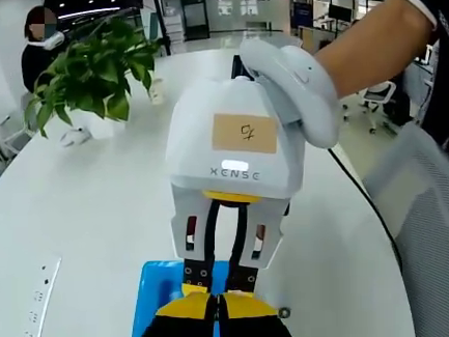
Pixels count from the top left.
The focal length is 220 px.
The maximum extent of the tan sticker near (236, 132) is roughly 2.6 cm.
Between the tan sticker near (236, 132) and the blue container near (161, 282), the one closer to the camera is the tan sticker.
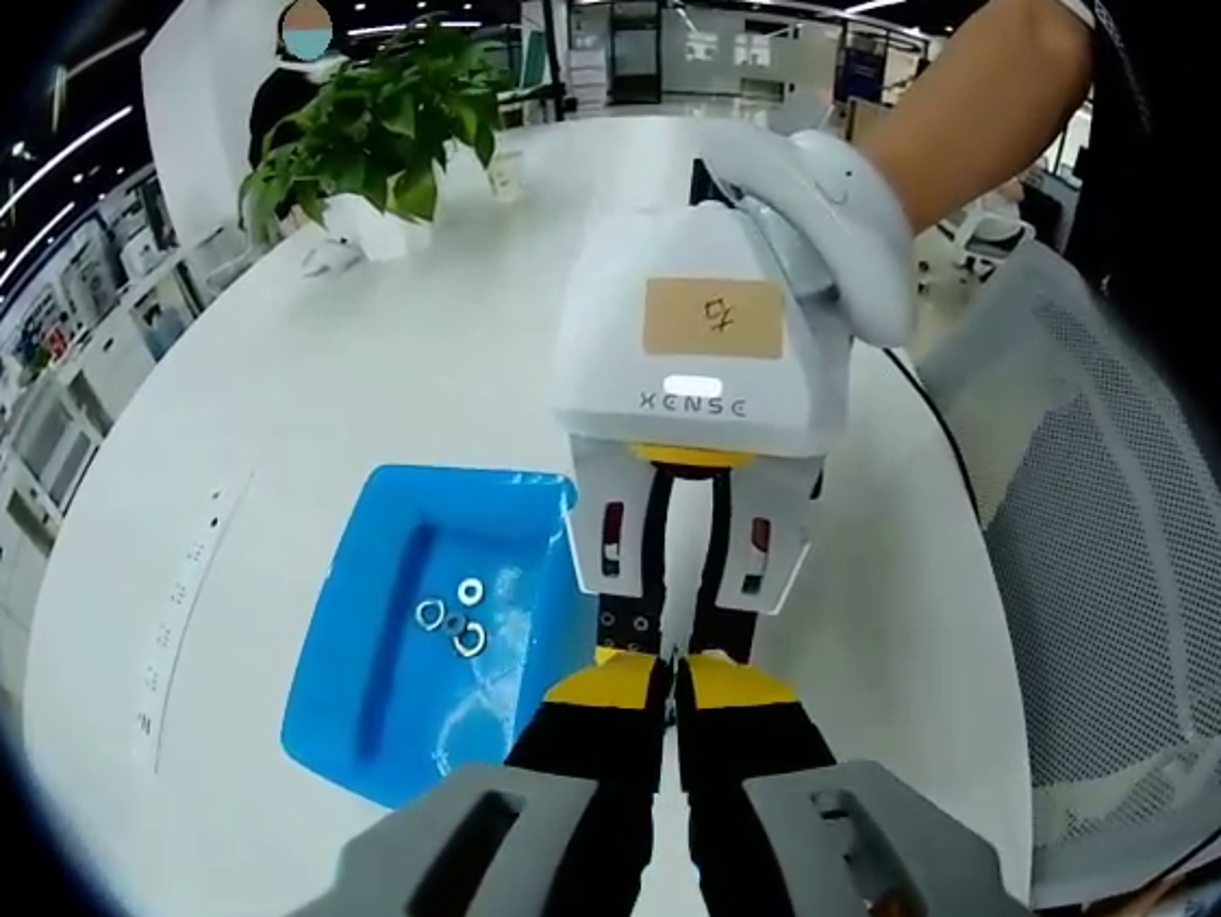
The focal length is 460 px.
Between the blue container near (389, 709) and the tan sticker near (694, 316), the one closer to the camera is the tan sticker.
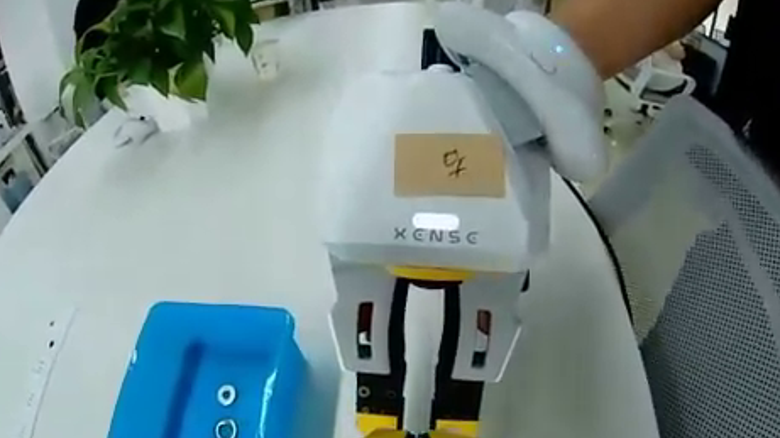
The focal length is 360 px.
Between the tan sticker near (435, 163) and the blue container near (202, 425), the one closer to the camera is the tan sticker.
